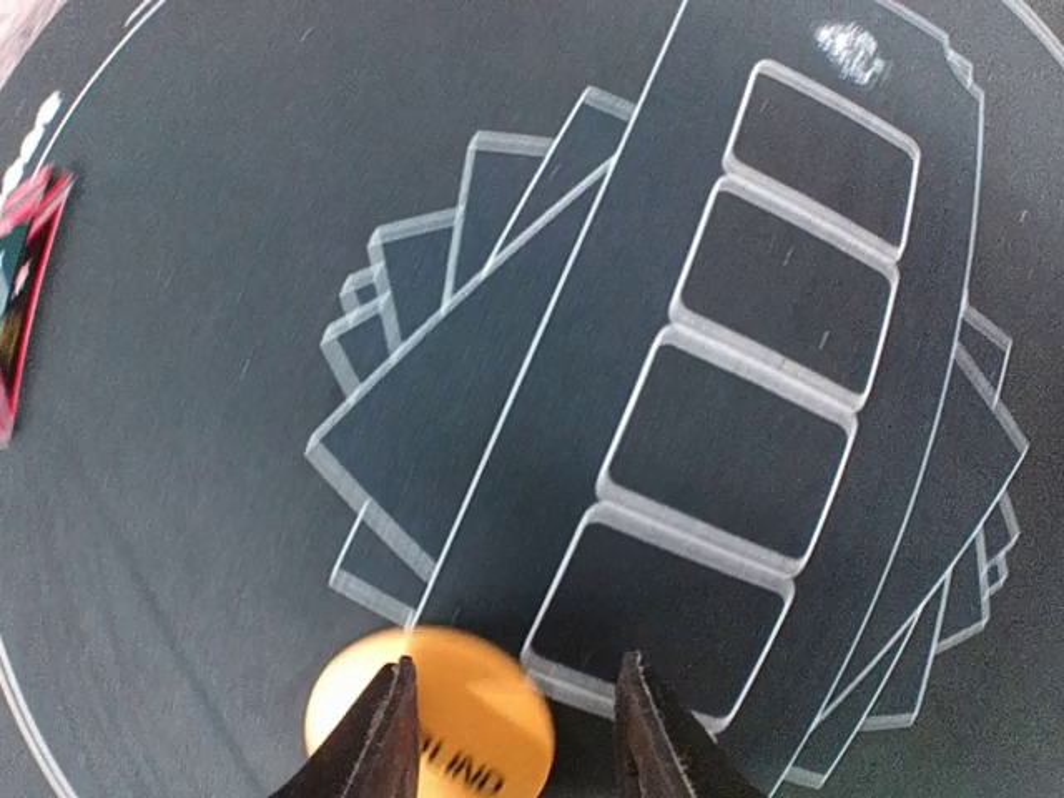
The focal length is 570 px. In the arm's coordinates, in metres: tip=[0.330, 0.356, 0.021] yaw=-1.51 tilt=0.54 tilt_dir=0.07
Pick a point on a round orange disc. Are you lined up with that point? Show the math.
Round orange disc: at (467, 729)
Where the gripper would land: (519, 689)
Error right in the image ~ -0.010 m
Error up in the image ~ -0.008 m
Image right, in the arm's axes = (cos(yaw), sin(yaw)) = (cos(-1.51), sin(-1.51)) = (0.061, -0.998)
Image up, in the arm's axes = (-sin(yaw), cos(yaw)) = (0.998, 0.061)
Move = error right * image right + error up * image up = -0.010 * (0.061, -0.998) + (-0.008) * (0.998, 0.061) = (-0.009, 0.009) m
Target = tip + move = (0.330, 0.356) + (-0.009, 0.009) = (0.321, 0.365) m
Distance to move = sqrt((-0.009)**2 + 0.009**2) = 0.013 m
Lined up (within 0.02 m)? 0.013 < 0.02, so yes
